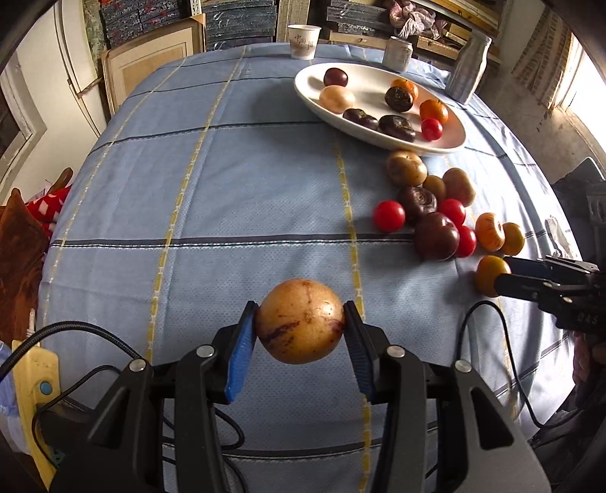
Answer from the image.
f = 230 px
Say which is nearer to the lens: the surface at (x=433, y=264) or the tan round fruit at pixel (x=299, y=321).
A. the surface at (x=433, y=264)
B. the tan round fruit at pixel (x=299, y=321)
Answer: B. the tan round fruit at pixel (x=299, y=321)
Camera distance of the surface at (x=342, y=448)?
A. 2.2 inches
B. 4.5 inches
Answer: B. 4.5 inches
Which of the surface at (x=186, y=176) and the surface at (x=180, y=340) is at the front, depth-wise?
A. the surface at (x=186, y=176)
B. the surface at (x=180, y=340)
Answer: B. the surface at (x=180, y=340)
How far back from the lens is the surface at (x=338, y=57)?
A. 7.9 inches
B. 33.7 inches
C. 3.8 inches
D. 16.3 inches
Answer: D. 16.3 inches
